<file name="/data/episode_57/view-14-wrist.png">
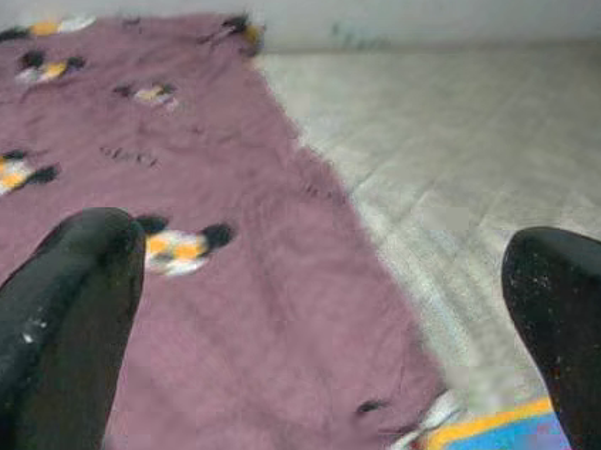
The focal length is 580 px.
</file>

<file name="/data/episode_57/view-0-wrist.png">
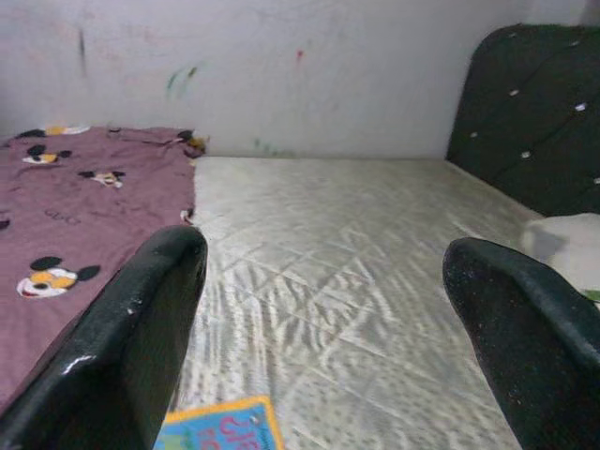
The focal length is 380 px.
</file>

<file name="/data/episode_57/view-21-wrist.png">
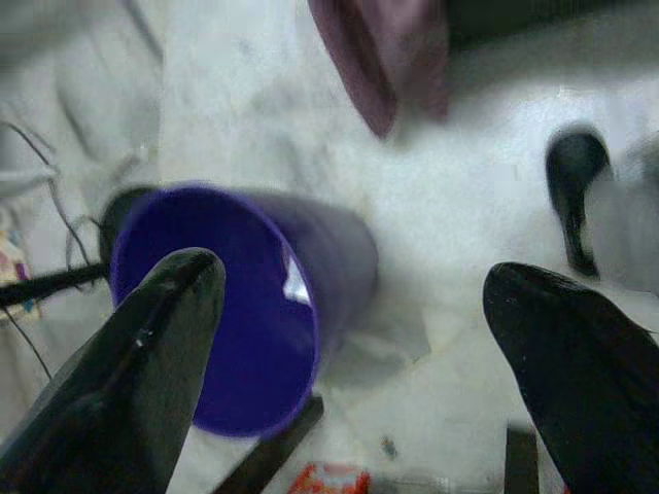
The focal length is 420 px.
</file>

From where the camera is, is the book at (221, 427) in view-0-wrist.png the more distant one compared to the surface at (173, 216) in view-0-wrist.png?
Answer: no
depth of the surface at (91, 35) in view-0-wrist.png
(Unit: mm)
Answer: 1214
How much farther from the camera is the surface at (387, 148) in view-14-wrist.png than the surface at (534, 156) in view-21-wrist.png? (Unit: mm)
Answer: 469
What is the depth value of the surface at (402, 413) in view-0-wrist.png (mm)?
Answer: 539
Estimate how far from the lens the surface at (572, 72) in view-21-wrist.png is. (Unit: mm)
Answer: 521
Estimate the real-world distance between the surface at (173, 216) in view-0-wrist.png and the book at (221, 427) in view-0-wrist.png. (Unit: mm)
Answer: 573
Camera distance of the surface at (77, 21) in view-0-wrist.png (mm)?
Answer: 1189
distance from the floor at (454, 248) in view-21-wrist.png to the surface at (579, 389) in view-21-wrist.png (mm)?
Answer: 556
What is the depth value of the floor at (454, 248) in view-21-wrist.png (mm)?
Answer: 608
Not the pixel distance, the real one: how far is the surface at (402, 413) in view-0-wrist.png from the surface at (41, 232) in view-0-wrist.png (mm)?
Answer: 812
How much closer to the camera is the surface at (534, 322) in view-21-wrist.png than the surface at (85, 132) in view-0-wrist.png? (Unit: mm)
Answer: 1205
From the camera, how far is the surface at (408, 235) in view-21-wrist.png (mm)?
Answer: 633
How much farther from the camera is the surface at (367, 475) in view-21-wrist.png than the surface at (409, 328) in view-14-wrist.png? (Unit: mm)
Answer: 103
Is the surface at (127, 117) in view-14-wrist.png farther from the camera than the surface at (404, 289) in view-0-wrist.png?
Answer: yes
